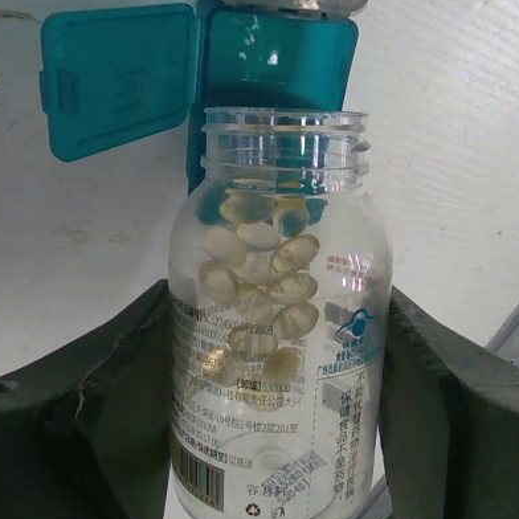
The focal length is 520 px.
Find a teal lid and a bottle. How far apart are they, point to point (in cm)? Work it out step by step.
Teal lid: pixel (117, 77), depth ≈ 10.3 cm
Bottle: pixel (282, 256), depth ≈ 9.7 cm
Gap across the image ≈ 4.8 cm
Depth gap = 10.3 − 9.7 = 0.6 cm
Total distance = √(gap across the image² + depth gap²) = √(4.8² + 0.6²) = 4.8 cm
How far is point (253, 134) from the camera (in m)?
0.099
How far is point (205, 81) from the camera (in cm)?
12.5
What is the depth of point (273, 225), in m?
0.098
